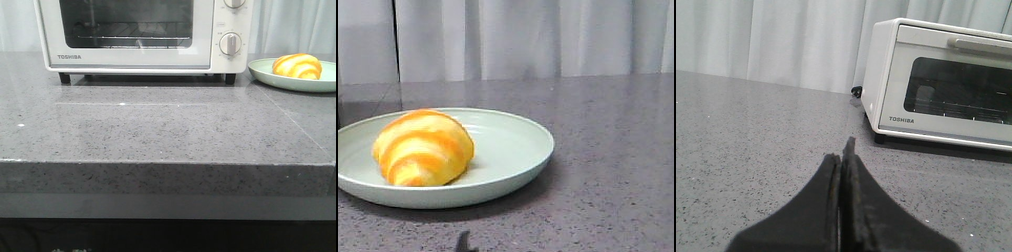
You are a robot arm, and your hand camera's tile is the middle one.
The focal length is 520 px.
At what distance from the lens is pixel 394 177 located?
37.3 cm

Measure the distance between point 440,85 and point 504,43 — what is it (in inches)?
4.30

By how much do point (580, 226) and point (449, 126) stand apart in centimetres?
12.9

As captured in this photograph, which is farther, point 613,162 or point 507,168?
point 613,162

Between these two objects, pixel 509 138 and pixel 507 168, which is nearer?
pixel 507 168

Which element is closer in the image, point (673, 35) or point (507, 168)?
point (507, 168)

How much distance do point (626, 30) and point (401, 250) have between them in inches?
21.22

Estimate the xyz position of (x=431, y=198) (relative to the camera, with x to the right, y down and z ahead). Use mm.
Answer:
(-51, 49, 346)

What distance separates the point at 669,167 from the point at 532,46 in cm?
35.9

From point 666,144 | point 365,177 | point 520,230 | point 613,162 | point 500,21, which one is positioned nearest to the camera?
point 520,230

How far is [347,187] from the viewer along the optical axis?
363mm

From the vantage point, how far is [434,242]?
0.331 meters

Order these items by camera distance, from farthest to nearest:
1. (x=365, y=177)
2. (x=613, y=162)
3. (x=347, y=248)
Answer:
1. (x=613, y=162)
2. (x=365, y=177)
3. (x=347, y=248)

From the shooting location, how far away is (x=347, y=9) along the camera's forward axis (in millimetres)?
724

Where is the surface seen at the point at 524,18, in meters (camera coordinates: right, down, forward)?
(0.025, -0.151, 0.746)

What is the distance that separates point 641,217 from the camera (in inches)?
14.39

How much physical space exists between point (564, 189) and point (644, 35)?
42.9 cm

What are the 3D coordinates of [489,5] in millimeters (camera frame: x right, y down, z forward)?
(-23, -166, 730)

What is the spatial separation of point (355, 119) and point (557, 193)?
29.5 centimetres

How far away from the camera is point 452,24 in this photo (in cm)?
74.1

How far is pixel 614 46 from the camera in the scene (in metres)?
0.767

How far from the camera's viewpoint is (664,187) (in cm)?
41.4

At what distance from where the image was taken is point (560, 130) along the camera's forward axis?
54.9 cm
